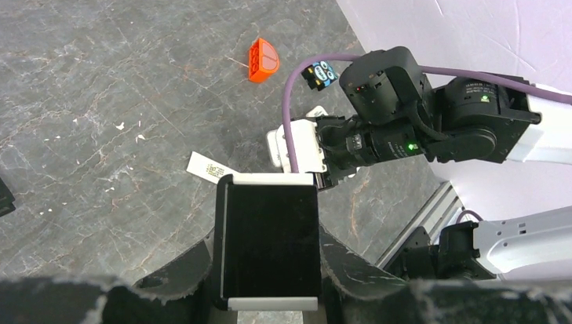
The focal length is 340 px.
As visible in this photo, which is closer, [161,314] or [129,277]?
[161,314]

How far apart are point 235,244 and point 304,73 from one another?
0.578 m

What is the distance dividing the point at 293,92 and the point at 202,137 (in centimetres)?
21.0

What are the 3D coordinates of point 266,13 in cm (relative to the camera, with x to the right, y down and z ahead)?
(-3.7, -27.1, 62.4)

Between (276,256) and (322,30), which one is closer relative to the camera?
(276,256)

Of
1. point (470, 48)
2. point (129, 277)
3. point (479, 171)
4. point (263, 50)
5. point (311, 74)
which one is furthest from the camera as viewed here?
point (479, 171)

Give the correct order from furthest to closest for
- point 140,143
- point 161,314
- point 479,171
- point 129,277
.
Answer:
1. point 479,171
2. point 140,143
3. point 129,277
4. point 161,314

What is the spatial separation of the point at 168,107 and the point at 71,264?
214 mm

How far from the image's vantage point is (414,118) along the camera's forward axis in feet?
1.082

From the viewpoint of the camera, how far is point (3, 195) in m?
0.268

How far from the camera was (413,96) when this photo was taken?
323 mm

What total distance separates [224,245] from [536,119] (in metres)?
0.328

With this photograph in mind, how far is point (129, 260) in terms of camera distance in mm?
342

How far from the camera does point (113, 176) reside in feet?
1.188

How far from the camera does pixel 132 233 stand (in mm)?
355

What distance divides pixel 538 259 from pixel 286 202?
515 millimetres

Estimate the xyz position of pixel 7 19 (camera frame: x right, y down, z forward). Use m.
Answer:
(-0.297, -0.152, 0.352)

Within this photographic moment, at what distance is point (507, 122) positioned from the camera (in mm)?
301

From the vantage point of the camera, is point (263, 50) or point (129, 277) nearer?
point (129, 277)

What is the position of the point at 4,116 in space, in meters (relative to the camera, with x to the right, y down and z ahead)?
(-0.275, -0.045, 0.320)

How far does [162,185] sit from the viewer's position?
1.289 ft

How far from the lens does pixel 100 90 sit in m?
0.386
